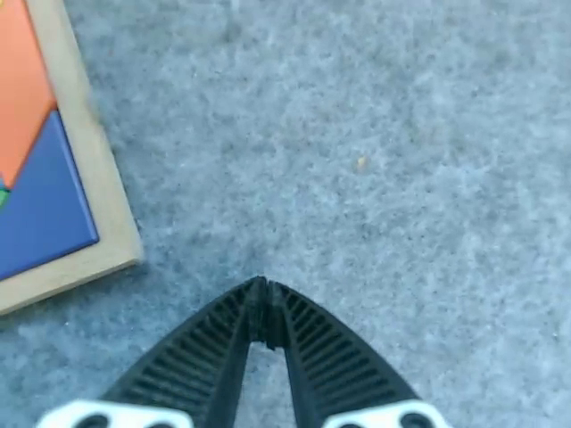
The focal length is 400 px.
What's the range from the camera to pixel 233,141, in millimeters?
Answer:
141
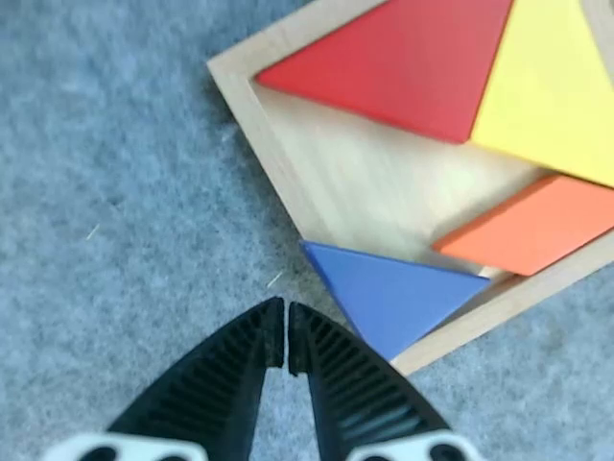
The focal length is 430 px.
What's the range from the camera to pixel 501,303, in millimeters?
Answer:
148
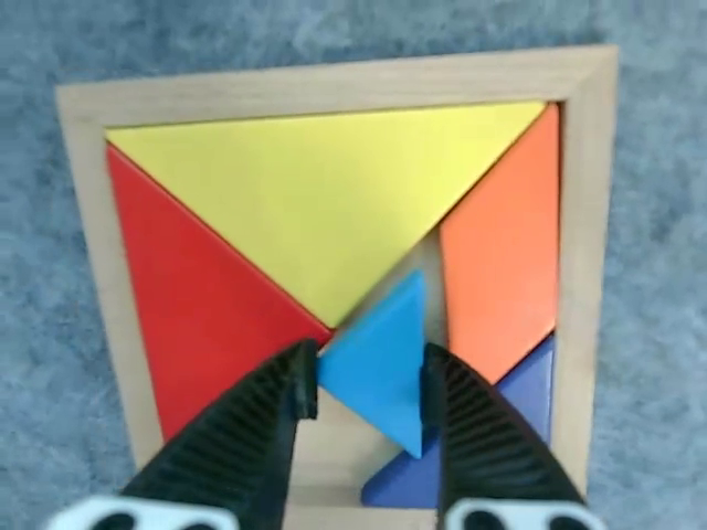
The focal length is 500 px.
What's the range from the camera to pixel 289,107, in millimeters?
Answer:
114
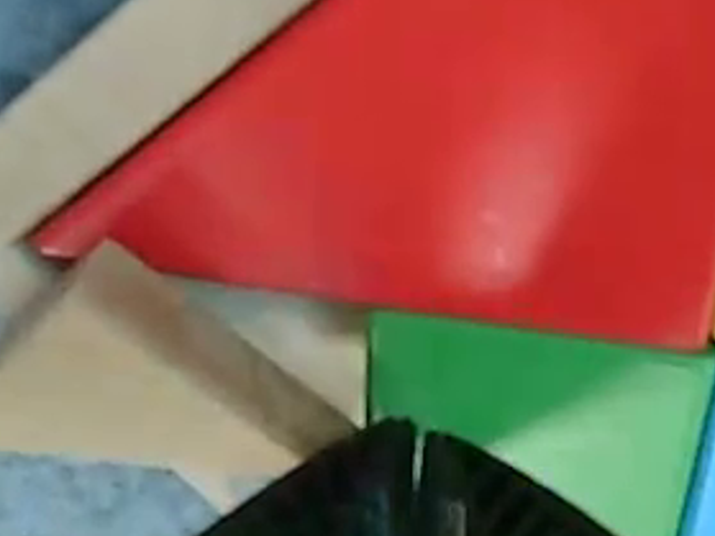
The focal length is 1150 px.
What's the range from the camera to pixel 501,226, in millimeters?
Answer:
108
